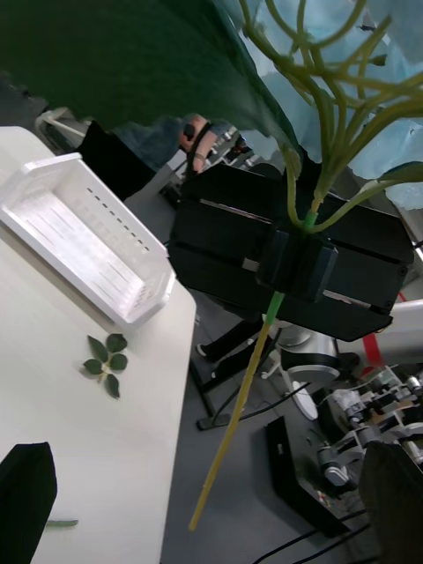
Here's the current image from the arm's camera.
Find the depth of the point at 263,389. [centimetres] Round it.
320 cm
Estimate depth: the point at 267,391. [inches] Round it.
127 in
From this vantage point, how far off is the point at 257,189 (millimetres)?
181 mm
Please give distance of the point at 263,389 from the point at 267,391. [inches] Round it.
2 in
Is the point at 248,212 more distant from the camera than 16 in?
no
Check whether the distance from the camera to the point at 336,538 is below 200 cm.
no
